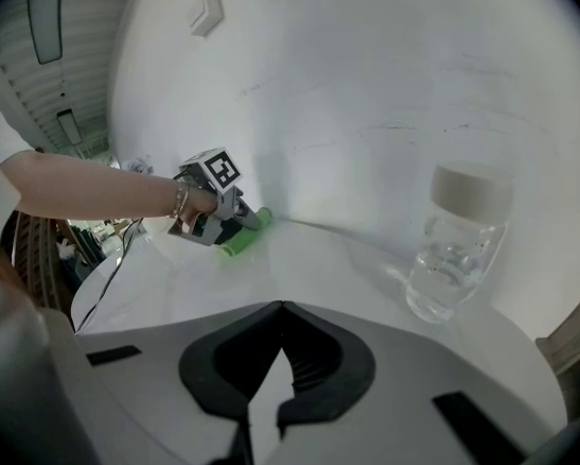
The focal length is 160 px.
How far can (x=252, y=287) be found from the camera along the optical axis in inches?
9.11

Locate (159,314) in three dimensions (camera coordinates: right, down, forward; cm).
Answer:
(-21.2, 13.8, 20.3)

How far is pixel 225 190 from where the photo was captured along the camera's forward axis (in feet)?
0.77

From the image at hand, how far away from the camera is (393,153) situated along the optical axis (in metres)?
0.21

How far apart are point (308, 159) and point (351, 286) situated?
236 mm

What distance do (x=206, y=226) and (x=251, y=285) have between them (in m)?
0.12

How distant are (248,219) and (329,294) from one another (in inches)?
8.13

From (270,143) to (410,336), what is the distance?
391 mm

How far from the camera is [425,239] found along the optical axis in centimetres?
24.5

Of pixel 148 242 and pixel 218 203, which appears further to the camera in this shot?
pixel 148 242

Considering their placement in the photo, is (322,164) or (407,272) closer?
(407,272)

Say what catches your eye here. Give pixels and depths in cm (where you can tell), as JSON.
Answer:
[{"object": "green cloth", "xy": [238, 237], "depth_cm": 32.0}, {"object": "white lid", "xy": [472, 192]}]

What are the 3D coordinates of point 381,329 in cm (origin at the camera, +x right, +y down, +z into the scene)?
(9.7, 10.4, 14.5)

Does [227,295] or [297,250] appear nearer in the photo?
[227,295]

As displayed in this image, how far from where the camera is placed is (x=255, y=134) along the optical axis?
0.32 metres

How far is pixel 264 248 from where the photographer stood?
1.025 ft

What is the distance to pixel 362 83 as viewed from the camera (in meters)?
0.17

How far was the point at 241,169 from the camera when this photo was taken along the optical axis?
0.40m
